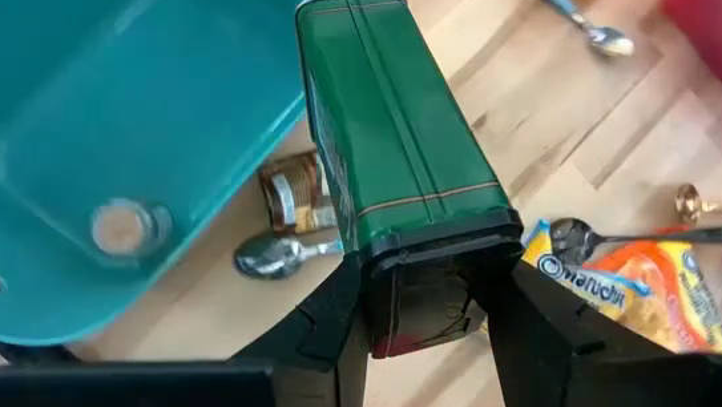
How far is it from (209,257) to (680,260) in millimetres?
420

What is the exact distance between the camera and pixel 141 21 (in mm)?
345

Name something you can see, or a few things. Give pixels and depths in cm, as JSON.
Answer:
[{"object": "tin", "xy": [400, 137], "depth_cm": 8.7}, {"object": "bin", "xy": [115, 125], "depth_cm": 34.1}]

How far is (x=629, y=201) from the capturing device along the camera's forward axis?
405 millimetres

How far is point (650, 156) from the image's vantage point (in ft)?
1.346

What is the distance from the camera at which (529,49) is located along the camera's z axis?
0.394 m

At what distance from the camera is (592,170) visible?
1.315 ft

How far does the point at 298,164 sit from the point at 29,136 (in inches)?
7.85

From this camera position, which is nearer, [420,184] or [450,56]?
[420,184]

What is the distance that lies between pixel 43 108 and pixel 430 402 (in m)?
0.388

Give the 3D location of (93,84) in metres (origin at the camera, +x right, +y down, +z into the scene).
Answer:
(-0.206, -0.092, 0.339)

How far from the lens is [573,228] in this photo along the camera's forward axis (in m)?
0.382

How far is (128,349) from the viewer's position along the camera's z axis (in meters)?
0.341

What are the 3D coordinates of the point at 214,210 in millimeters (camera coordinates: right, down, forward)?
(-93, 5, 279)

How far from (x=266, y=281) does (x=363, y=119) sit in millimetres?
289

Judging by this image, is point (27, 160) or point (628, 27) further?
point (628, 27)

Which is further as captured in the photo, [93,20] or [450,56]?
[450,56]

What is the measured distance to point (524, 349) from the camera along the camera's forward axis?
0.239 feet
